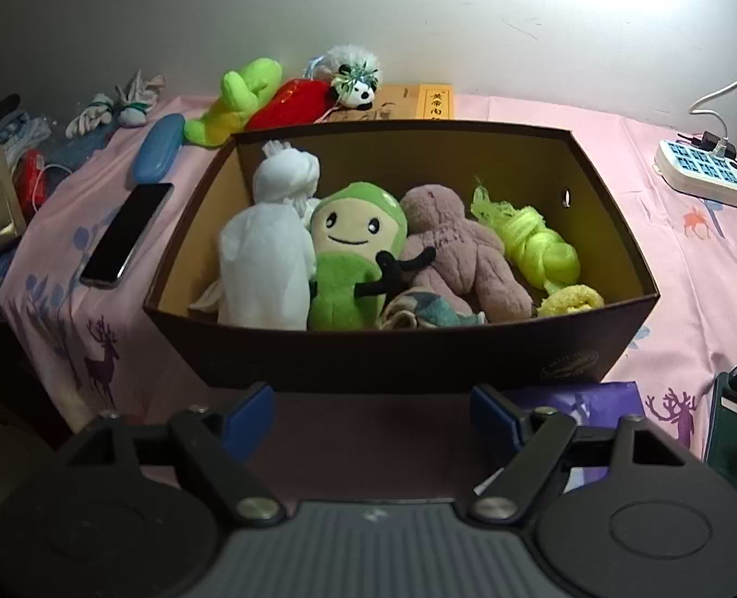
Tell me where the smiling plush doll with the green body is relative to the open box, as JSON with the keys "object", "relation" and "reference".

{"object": "smiling green plush doll", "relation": "in", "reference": "open box"}

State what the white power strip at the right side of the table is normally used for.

It is used to supply electricity to several plugged-in devices at once.

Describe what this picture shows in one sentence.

A dark-sided open box holding soft toys and bundled fabric items sits on a pink tablecloth, with a phone, more plush toys and a power strip around it and a black gripper in the foreground.

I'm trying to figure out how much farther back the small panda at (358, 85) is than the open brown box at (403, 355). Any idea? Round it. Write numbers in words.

Thirty-two centimetres

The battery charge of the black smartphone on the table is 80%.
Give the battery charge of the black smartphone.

80%

